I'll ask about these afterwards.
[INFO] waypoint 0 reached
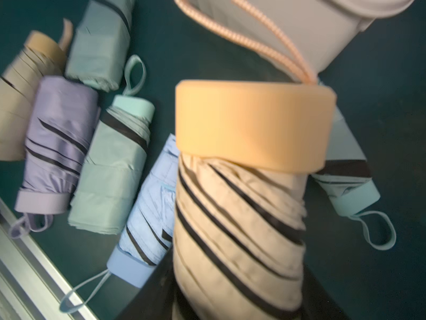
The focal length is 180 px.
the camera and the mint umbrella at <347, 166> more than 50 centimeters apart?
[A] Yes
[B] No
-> [B]
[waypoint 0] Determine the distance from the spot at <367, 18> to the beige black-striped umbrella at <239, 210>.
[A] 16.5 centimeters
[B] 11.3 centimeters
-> [A]
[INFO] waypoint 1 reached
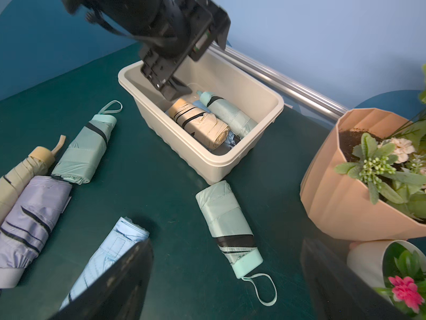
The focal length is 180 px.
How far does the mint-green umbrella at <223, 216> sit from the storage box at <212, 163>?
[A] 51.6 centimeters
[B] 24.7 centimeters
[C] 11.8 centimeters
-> [C]
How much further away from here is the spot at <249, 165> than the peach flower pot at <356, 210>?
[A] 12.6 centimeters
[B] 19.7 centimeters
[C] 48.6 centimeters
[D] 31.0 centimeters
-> [B]
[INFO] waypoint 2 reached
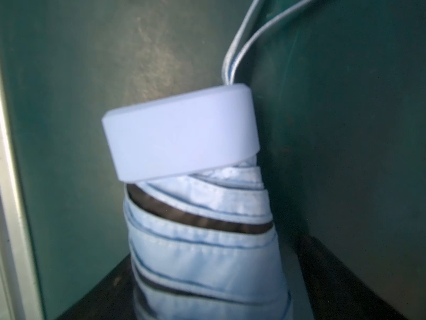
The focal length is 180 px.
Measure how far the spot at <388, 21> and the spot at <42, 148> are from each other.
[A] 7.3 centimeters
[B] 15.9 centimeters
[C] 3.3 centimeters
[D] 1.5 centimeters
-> [B]
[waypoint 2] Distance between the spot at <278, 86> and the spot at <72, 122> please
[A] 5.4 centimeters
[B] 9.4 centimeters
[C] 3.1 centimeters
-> [B]
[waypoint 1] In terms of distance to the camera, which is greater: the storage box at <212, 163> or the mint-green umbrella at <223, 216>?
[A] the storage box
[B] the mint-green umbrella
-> [B]
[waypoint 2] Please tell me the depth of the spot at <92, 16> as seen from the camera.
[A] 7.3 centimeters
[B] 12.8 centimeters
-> [A]
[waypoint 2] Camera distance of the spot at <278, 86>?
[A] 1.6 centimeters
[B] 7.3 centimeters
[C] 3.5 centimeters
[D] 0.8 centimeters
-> [B]
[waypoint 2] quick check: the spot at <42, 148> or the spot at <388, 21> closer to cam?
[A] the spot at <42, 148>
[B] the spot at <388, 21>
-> [B]
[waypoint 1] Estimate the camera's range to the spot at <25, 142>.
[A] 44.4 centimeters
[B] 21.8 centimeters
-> [A]
